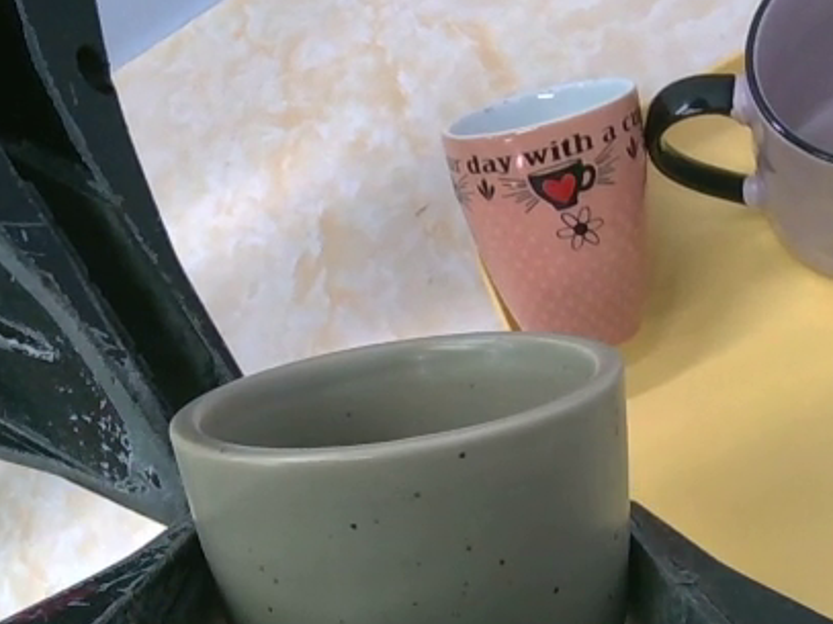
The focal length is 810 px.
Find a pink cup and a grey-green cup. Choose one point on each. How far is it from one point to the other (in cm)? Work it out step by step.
Pink cup: at (547, 162), depth ~ 25.2 cm
Grey-green cup: at (410, 504), depth ~ 9.1 cm
Offset in the image plane ~ 9.3 cm
Depth offset = 25.2 - 9.1 = 16.1 cm
Total distance = sqrt(offset in the image plane**2 + depth offset**2) = sqrt(9.3**2 + 16.1**2) = 18.6 cm
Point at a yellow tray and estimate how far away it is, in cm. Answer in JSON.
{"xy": [811, 414], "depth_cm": 29.1}
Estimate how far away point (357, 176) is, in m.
0.404
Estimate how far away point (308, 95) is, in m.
0.433
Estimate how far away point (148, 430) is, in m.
0.134
